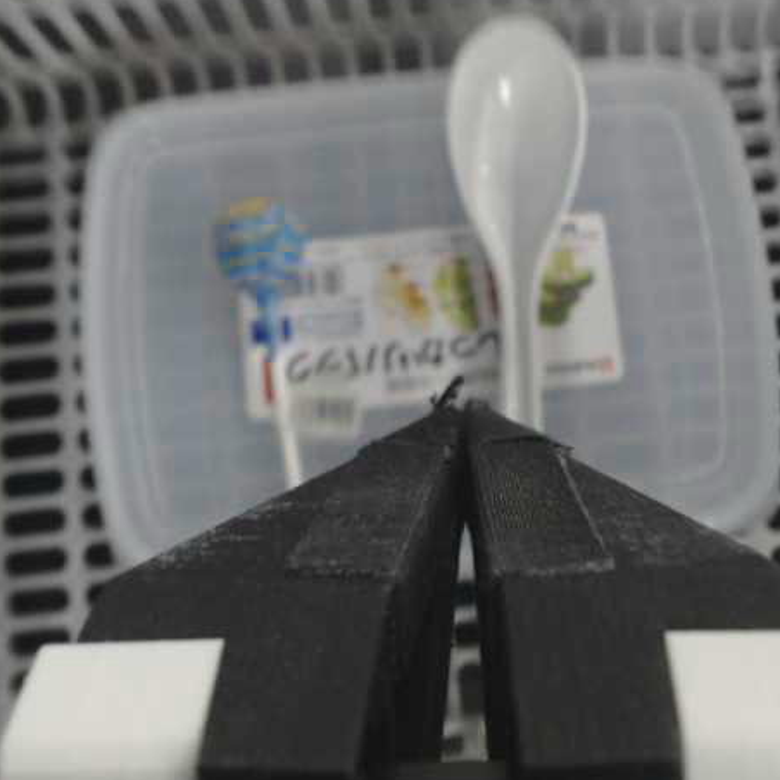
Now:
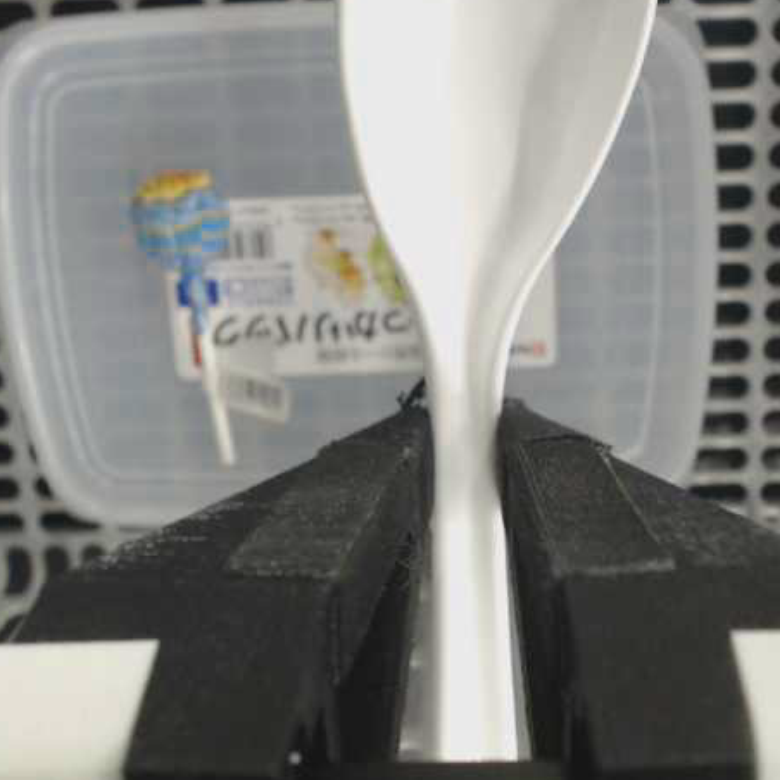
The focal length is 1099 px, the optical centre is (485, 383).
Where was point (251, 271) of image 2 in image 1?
[322, 307]
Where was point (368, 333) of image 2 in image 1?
[436, 361]
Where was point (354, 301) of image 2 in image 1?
[422, 329]
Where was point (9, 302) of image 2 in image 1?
[88, 359]
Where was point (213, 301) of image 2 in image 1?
[285, 337]
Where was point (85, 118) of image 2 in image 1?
[170, 188]
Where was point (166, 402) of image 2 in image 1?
[238, 450]
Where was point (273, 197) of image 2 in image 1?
[342, 244]
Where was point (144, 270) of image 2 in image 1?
[221, 322]
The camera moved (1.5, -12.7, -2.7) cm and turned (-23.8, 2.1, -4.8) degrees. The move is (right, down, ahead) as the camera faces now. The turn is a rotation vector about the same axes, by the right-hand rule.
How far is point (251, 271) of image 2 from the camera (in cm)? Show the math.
Same point in image 1: (322, 307)
Lens distortion: small
With the camera's turn undone = (322, 307) rotated by (23.8, -2.1, 4.8) degrees = (285, -215)
Disparity in y = -215 - 271 = -486 px
Pixels from centre = -215 - 383 = -598 px
Depth = (focal length * move down - pixels from centre * move ahead) / disparity = (1099 * (-12.7) - (-598) * (-2.7)) / (-486) = (-13957.3 - 1614.6) / (-486) = -15571.9 / (-486) = 32.0 cm
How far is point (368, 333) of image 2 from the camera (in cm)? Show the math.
Same point in image 1: (436, 361)
Lens distortion: small
With the camera's turn undone = (436, 361) rotated by (23.8, -2.1, 4.8) degrees = (411, -135)
Disparity in y = -135 - 333 = -468 px
Pixels from centre = -135 - 383 = -518 px
Depth = (focal length * move down - pixels from centre * move ahead) / disparity = (1099 * (-12.7) - (-518) * (-2.7)) / (-468) = (-13957.3 - 1398.6) / (-468) = -15355.9 / (-468) = 32.8 cm
